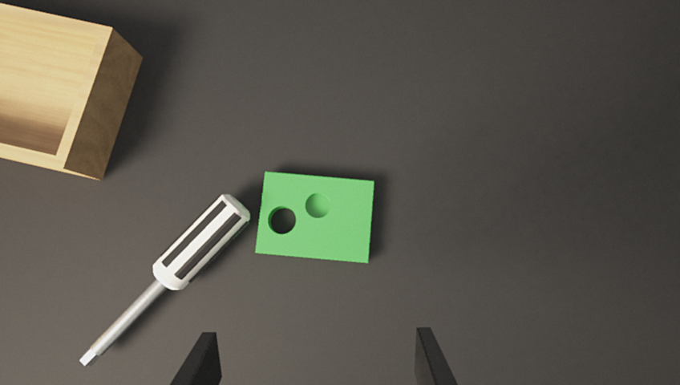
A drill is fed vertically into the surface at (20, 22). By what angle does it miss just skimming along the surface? 0°
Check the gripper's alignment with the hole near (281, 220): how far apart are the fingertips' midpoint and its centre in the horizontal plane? 7.1cm
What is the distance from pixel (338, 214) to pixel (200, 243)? 9.4cm
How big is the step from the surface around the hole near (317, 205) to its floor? 0.7cm
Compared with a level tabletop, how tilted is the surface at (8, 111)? 0°
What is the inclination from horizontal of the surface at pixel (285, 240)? 0°
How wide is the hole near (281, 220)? 2.0cm
